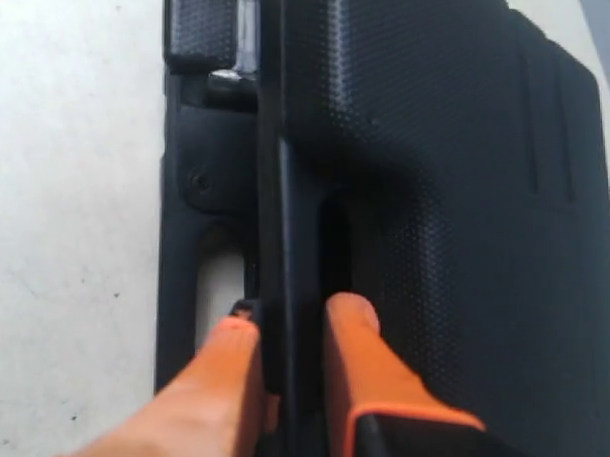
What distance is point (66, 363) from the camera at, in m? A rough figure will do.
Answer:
Approx. 0.20 m
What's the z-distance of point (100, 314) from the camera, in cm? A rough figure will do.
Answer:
Approx. 21 cm
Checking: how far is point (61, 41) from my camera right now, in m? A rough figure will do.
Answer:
Approx. 0.21 m
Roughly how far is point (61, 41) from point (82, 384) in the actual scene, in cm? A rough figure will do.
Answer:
Approx. 14 cm
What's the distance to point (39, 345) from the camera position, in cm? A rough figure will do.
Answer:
Approx. 20 cm
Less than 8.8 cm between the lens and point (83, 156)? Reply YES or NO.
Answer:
NO
